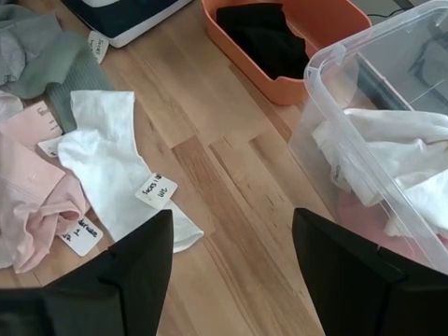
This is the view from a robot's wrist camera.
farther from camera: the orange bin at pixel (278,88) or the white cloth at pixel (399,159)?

The orange bin is deeper.

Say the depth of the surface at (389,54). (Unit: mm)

Around 321mm.

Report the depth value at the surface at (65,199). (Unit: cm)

That's 32.2cm.

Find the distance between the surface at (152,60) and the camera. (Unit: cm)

Roughly 43.2cm from the viewpoint.

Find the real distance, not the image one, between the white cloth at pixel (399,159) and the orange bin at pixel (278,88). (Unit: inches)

Estimated: 6.2in.

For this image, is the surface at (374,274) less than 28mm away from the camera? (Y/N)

N

